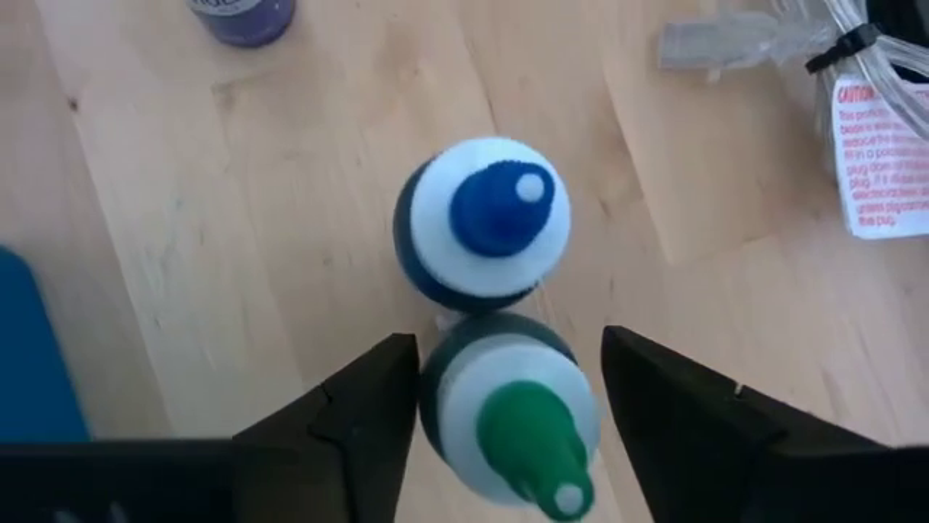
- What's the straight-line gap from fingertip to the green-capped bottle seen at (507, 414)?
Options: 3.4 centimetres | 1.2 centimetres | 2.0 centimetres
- 3.4 centimetres
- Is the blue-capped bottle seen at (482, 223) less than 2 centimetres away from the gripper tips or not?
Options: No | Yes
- No
